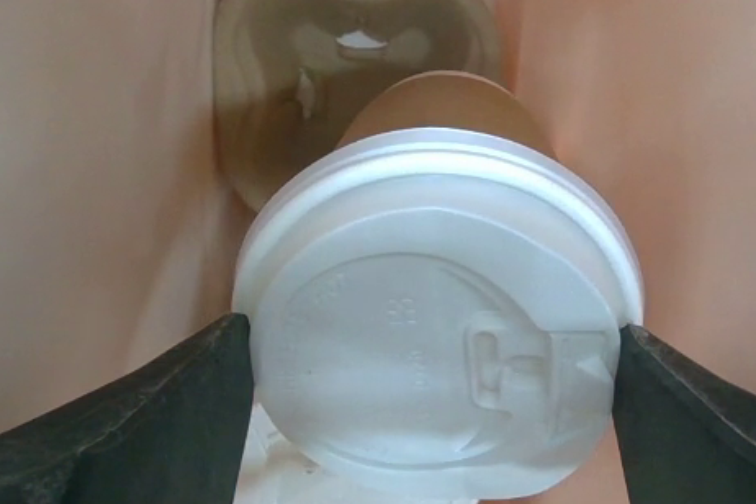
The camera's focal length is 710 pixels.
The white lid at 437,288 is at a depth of 13.2 cm.
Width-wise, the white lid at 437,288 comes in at 7.4 cm.
